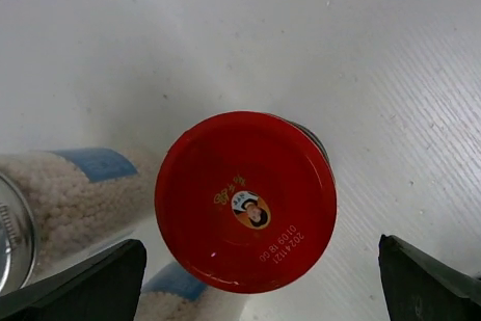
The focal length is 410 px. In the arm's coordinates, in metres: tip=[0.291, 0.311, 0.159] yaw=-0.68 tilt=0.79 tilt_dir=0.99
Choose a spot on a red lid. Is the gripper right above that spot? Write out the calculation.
Red lid: pixel (246, 205)
Going straight down, the gripper lands at: (260, 246)
Error right in the picture ~ -0.004 m
Error up in the picture ~ 0.016 m
Picture right, in the arm's axes = (cos(yaw), sin(yaw)) = (cos(-0.68), sin(-0.68)) = (0.778, -0.629)
Picture up, in the arm's axes = (-sin(yaw), cos(yaw)) = (0.629, 0.778)
Move = error right * picture right + error up * picture up = -0.004 * (0.778, -0.629) + 0.016 * (0.629, 0.778) = (0.007, 0.015) m
Target = tip + move = (0.291, 0.311) + (0.007, 0.015) = (0.298, 0.326) m
Distance to move = sqrt(0.007**2 + 0.015**2) = 0.017 m
Lined up (within 0.02 m)? 0.017 < 0.02, so yes
